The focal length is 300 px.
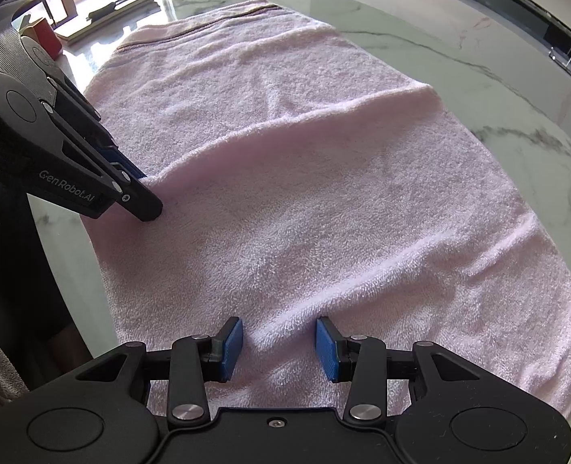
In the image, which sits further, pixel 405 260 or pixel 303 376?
pixel 405 260

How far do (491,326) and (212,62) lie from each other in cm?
35.0

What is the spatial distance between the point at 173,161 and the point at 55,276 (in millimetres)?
130

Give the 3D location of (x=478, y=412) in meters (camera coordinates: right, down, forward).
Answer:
(0.043, 0.039, 0.048)

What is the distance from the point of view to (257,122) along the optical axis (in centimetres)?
23.4

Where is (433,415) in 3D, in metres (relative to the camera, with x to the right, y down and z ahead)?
(0.032, 0.038, 0.050)

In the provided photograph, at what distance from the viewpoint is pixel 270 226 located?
193mm

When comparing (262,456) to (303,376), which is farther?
(303,376)

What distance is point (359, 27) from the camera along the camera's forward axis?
1.147ft

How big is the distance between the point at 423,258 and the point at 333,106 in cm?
14.6

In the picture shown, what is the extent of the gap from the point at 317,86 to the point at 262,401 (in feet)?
0.854

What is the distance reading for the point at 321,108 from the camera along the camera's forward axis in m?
0.238

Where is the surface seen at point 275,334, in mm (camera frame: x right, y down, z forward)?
(-5, 55, 156)

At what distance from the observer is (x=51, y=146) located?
93 millimetres

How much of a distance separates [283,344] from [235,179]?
11.8 cm

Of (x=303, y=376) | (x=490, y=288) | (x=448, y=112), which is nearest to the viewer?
(x=303, y=376)

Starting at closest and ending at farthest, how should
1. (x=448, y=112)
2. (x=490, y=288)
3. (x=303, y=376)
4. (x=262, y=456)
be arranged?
(x=262, y=456)
(x=303, y=376)
(x=490, y=288)
(x=448, y=112)

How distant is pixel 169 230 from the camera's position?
19.2 cm

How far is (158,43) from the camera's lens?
333 mm

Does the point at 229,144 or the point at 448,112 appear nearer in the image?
the point at 229,144

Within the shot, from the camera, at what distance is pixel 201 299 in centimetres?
16.9

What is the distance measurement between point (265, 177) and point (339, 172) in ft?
0.175

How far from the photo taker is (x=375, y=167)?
217 mm
